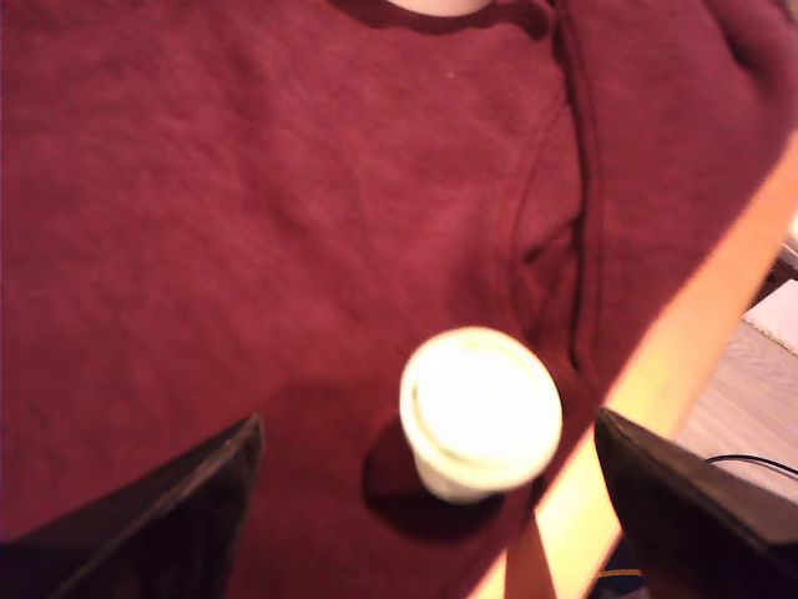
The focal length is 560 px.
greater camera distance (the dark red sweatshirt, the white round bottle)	The dark red sweatshirt.
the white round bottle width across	3.7 centimetres.
